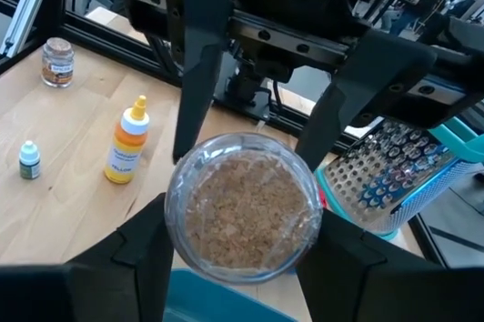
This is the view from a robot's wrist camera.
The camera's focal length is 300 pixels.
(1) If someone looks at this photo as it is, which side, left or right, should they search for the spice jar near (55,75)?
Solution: Left.
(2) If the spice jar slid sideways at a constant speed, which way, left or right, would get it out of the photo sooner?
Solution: Left.
